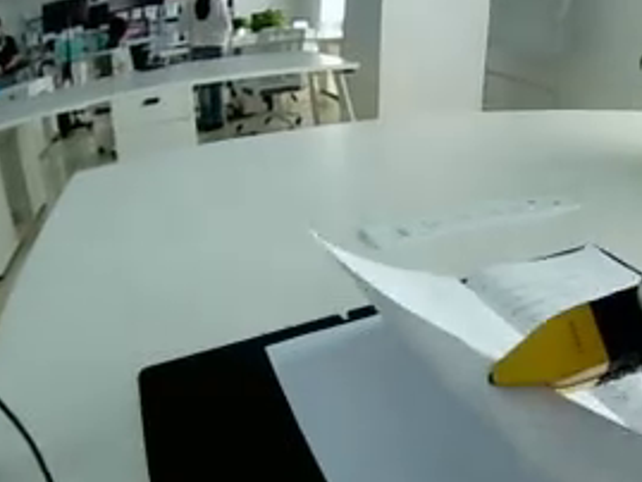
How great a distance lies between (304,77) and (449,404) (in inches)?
157.11

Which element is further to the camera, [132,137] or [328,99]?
[328,99]

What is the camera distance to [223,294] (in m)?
0.494

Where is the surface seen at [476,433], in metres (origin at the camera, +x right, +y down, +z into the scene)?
(0.095, 0.123, 0.294)

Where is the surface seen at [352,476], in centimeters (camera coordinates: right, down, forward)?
(1.2, 14.0, 28.0)

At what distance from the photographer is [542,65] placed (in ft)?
10.420

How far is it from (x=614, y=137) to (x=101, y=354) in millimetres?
1084

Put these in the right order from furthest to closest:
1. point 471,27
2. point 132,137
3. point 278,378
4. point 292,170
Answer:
1. point 471,27
2. point 132,137
3. point 292,170
4. point 278,378

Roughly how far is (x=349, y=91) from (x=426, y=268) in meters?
2.892

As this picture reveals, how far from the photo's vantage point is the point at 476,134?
0.997 m

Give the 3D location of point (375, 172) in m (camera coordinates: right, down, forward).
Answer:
(0.084, -0.107, 0.785)

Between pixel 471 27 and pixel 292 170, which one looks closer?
pixel 292 170

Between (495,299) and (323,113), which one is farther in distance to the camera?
(323,113)

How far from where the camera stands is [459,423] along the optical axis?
0.304 meters

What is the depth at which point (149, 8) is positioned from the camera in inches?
174.89

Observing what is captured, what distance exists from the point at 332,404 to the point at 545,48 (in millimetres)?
3375

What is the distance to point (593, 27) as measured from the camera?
2.668 meters

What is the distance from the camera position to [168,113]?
2256mm

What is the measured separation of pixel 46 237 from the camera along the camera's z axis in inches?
27.28

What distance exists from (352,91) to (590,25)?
5.267 feet

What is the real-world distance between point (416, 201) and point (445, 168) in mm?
158

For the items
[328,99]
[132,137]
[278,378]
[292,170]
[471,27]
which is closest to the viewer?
[278,378]

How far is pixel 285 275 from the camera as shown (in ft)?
1.686
